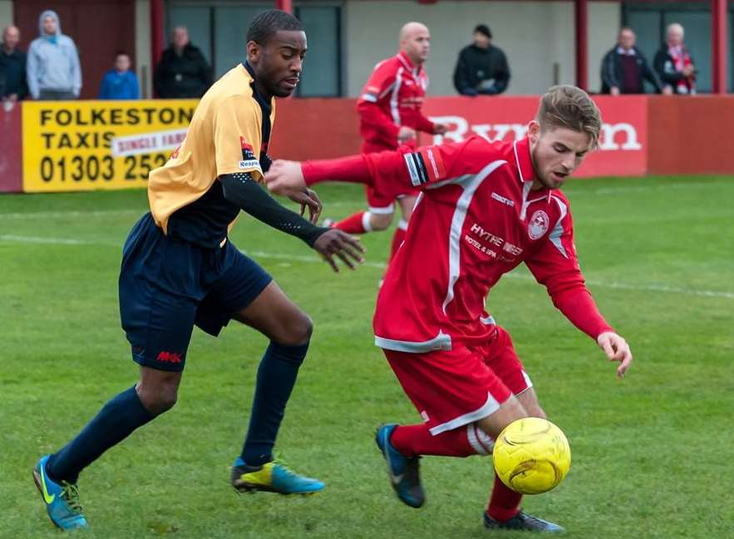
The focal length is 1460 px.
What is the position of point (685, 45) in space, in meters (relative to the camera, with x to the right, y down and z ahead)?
(6.49, -4.57, 29.86)

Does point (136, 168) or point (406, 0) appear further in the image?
point (406, 0)

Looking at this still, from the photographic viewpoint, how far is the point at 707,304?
10.9 metres

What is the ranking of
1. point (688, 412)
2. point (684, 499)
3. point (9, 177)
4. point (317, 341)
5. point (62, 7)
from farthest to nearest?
point (62, 7) > point (9, 177) > point (317, 341) > point (688, 412) > point (684, 499)

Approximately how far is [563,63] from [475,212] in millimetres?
23790

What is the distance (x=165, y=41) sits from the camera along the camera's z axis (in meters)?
26.6

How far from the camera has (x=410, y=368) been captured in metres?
5.45

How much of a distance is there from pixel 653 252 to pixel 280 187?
9386mm

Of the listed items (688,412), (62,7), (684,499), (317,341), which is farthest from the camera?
(62,7)

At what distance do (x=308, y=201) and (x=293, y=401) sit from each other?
228 cm

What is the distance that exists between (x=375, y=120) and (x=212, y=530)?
7.75 metres

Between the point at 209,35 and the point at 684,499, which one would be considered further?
the point at 209,35

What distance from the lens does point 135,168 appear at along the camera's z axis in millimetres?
19250

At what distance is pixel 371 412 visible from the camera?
753 centimetres

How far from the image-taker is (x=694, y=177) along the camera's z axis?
2177 centimetres

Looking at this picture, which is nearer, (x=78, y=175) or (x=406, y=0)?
(x=78, y=175)

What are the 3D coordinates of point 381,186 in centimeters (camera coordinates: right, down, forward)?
(5, -29, 506)

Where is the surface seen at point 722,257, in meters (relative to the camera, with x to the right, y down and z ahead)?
(3.28, -0.11, 13.51)

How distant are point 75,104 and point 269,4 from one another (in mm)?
8908

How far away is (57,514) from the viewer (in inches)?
220

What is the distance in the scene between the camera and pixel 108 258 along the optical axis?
1345 cm

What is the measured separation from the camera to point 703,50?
30.3 m

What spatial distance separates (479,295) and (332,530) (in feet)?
3.50
